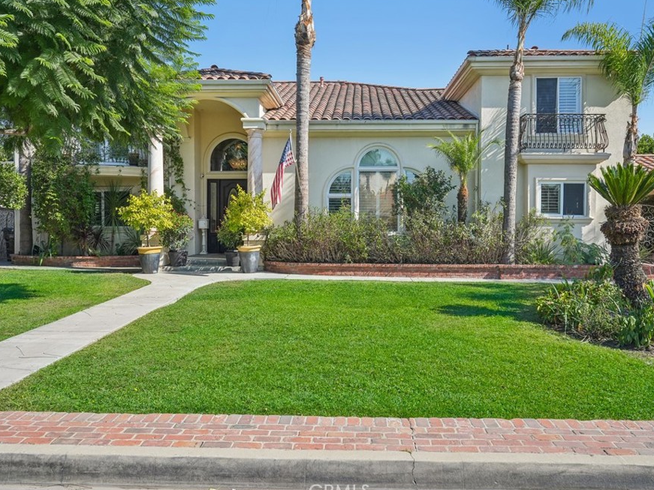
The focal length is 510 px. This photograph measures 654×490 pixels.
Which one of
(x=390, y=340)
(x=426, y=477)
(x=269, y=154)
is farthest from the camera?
(x=269, y=154)

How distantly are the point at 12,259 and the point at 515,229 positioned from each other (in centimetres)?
1587

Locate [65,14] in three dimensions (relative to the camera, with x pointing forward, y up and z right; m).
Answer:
(6.58, 2.93, -3.32)

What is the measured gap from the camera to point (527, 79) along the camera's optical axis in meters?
15.7

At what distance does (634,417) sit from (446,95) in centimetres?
1608

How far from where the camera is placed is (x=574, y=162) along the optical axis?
15277mm

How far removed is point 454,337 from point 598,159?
10.9 meters

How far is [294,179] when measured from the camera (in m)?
16.0

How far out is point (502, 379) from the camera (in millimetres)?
5453

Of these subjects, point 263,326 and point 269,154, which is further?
point 269,154

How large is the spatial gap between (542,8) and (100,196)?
14739 millimetres

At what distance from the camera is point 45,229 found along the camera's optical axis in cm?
1615

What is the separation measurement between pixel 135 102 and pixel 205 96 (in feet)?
23.9

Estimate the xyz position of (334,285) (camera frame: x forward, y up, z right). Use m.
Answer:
(11.38, -0.90, 0.17)

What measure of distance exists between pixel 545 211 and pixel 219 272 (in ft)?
32.9

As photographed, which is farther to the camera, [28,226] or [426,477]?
[28,226]

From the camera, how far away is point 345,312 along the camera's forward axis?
8602mm

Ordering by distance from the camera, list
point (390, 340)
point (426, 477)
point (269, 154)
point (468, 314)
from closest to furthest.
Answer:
1. point (426, 477)
2. point (390, 340)
3. point (468, 314)
4. point (269, 154)

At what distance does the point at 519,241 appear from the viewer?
13.9m

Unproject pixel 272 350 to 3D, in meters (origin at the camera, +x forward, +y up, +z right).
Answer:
(6.43, -1.33, -0.68)

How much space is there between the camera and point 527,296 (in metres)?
10.1

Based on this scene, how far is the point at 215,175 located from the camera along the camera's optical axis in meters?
17.8

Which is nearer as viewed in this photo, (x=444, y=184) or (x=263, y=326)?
(x=263, y=326)
